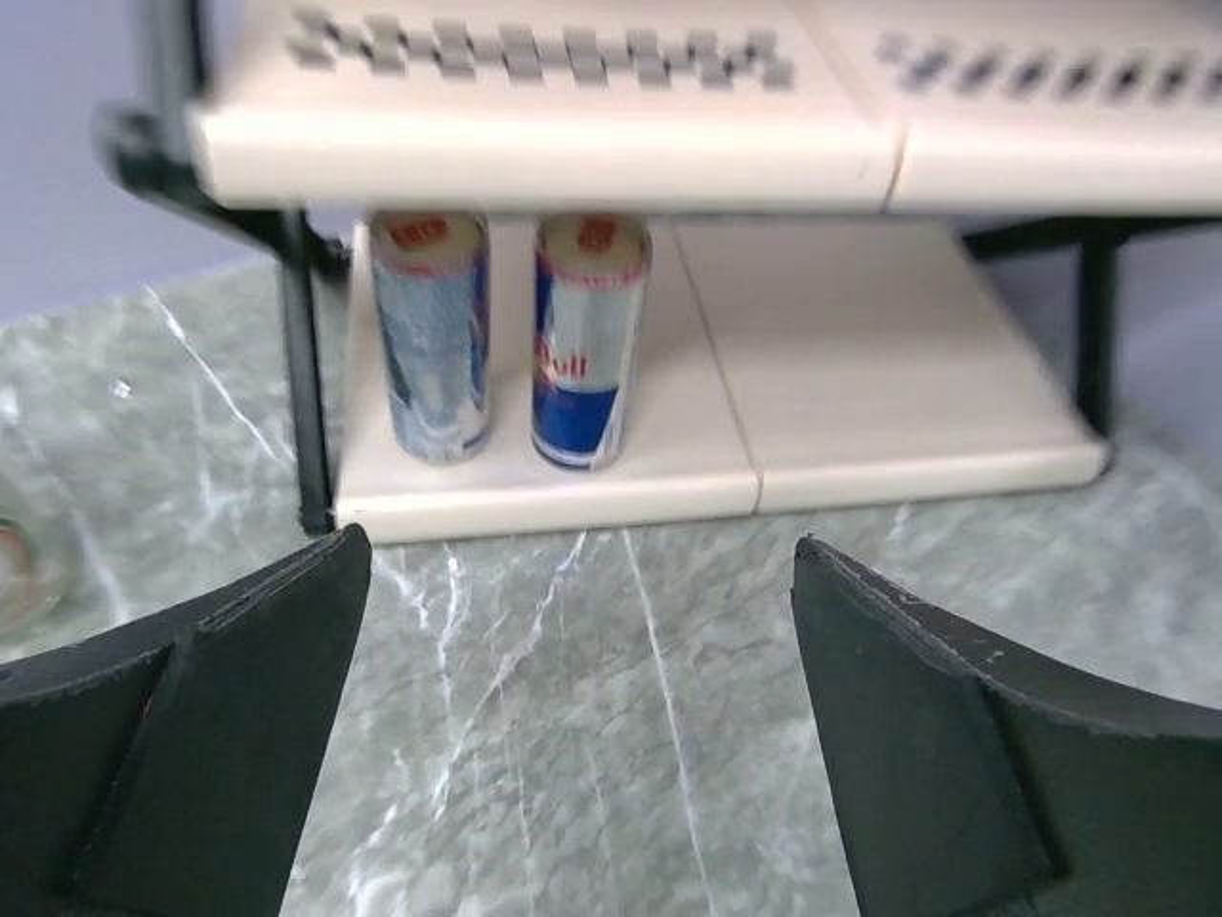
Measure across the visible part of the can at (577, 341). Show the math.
Physical size ~ 4.8 cm
Opposite edges: (536, 341), (637, 342)
Size in pixels = sqrt((637 - 536)**2 + (342 - 341)**2) = 101 px
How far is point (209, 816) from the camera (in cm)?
9.1
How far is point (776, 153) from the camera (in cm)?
25.4
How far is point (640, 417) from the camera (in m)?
0.444
